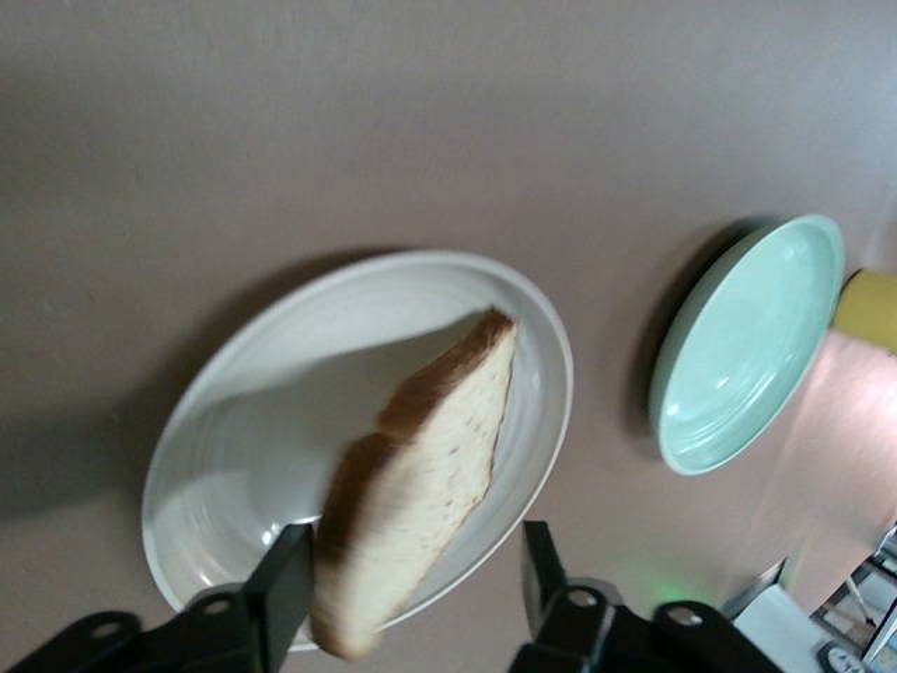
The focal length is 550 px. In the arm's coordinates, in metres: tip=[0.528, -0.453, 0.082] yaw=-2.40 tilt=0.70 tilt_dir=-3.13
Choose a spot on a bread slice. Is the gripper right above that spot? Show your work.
Bread slice: at (428, 478)
Where the gripper would land: (408, 532)
Gap right in the image ≈ 0.011 m
Gap up in the image ≈ 0.013 m
Image right, in the arm's axes = (cos(yaw), sin(yaw)) = (cos(-2.40), sin(-2.40)) = (-0.737, -0.675)
Image up, in the arm's axes = (-sin(yaw), cos(yaw)) = (0.675, -0.737)
Move = gap right × image right + gap up × image up = 0.011 × (-0.737, -0.675) + 0.013 × (0.675, -0.737) = (0.001, -0.017) m
Target = tip + move = (0.528, -0.453) + (0.001, -0.017) = (0.529, -0.470) m
Distance to move = √(0.001² + (-0.017)²) = 0.017 m
Lined up (within 0.02 m)? 0.017 < 0.02, so yes
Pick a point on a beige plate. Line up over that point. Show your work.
Beige plate: at (268, 421)
Where the gripper would land: (408, 532)
Gap right in the image ≈ -0.022 m
Gap up in the image ≈ 0.004 m
Image right, in the arm's axes = (cos(yaw), sin(yaw)) = (cos(-2.40), sin(-2.40)) = (-0.737, -0.675)
Image up, in the arm's axes = (-sin(yaw), cos(yaw)) = (0.675, -0.737)
Move = gap right × image right + gap up × image up = -0.022 × (-0.737, -0.675) + 0.004 × (0.675, -0.737) = (0.019, 0.012) m
Target = tip + move = (0.528, -0.453) + (0.019, 0.012) = (0.547, -0.441) m
Distance to move = √(0.019² + 0.012²) = 0.022 m
Lined up to begin with (within 0.02 m)? 0.022 ≥ 0.02, so no
